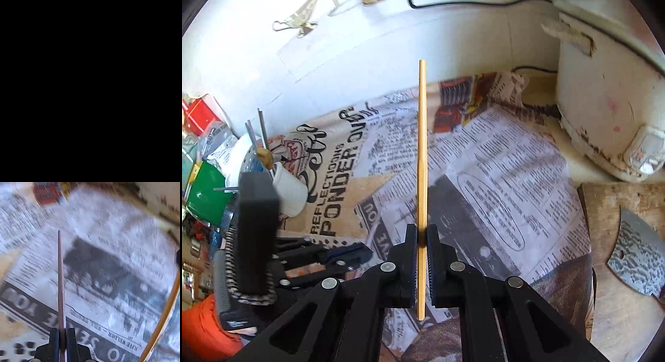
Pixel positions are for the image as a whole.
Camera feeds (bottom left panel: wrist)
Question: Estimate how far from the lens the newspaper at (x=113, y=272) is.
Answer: About 8.3in.

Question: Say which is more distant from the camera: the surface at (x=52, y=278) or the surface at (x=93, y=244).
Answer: The surface at (x=93, y=244).

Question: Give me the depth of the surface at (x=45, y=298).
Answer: About 6.8in.

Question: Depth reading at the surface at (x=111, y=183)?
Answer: About 11.9in.

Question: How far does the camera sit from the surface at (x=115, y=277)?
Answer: About 8.2in.

